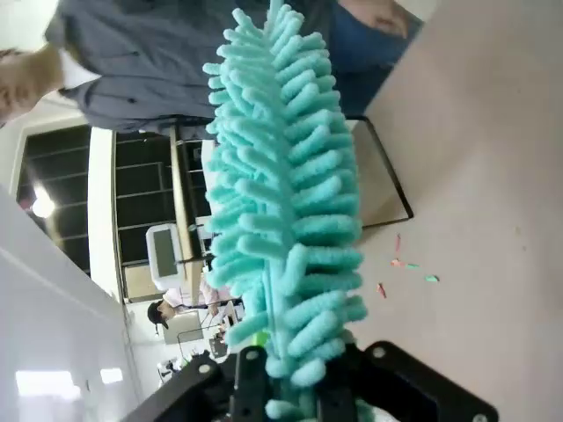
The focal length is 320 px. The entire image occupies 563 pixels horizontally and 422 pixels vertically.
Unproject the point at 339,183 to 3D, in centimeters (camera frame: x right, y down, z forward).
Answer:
(2.0, -1.2, 10.8)

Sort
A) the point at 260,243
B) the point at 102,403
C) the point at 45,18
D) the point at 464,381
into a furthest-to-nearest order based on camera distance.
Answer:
the point at 102,403
the point at 45,18
the point at 464,381
the point at 260,243

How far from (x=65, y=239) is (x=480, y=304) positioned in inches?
219.55

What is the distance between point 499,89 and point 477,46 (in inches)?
2.54

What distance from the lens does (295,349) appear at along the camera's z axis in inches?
3.72

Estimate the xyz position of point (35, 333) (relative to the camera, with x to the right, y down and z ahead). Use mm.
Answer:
(-2369, 1121, 2232)

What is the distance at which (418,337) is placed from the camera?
19.36 inches

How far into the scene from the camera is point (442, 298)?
432mm

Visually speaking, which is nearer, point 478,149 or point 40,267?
point 478,149

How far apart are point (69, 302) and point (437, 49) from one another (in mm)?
4143

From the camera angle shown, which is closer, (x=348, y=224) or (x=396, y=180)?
(x=348, y=224)

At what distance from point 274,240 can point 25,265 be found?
3353mm

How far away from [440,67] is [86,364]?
4.349 metres

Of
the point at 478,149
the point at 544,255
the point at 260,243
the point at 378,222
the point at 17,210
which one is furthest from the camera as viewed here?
the point at 17,210

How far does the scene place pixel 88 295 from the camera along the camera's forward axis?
12.240 ft

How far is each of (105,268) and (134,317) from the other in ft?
3.562

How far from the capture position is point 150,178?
5463mm

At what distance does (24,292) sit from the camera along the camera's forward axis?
221.8 cm

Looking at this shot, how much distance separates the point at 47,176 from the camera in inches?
170.93

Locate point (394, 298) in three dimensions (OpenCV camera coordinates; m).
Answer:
(0.207, 0.150, 0.545)

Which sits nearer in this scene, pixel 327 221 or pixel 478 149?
pixel 327 221

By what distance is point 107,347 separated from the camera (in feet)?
12.976

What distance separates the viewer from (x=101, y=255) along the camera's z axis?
468.2cm
